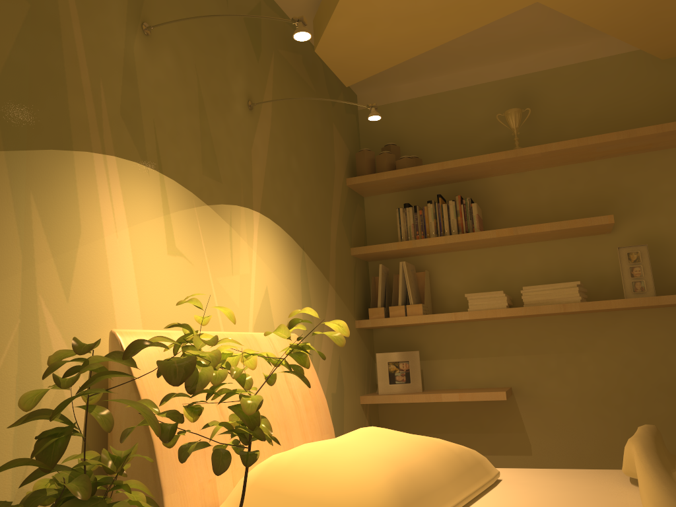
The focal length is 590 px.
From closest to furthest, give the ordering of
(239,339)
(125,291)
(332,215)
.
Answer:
1. (125,291)
2. (239,339)
3. (332,215)

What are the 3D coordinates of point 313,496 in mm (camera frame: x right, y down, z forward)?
(-55, 556, 1341)

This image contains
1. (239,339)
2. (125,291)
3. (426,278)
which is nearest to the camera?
(125,291)

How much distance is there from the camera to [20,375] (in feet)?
4.00

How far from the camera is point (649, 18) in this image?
2538 mm

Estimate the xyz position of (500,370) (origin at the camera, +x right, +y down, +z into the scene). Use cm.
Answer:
(87, 63, 315)

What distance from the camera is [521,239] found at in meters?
3.07

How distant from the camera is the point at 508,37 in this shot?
311 centimetres

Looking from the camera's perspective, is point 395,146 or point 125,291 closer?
point 125,291

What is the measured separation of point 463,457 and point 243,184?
1.22 m

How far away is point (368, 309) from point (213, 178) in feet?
4.68

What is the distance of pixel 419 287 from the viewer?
3323mm

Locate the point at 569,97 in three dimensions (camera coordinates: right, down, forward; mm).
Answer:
(1269, -856, 3211)

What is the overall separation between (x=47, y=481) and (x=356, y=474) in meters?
0.76

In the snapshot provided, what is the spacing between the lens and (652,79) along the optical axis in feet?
10.1

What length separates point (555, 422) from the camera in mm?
3014

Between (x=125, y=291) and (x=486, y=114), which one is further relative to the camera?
(x=486, y=114)

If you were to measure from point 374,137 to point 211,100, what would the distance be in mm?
1699

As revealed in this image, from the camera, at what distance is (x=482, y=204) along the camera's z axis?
3.30 m

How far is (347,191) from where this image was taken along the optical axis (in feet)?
10.8

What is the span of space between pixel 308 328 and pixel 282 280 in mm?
303

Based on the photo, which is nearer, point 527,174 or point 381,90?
point 527,174

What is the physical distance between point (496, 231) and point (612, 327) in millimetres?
769
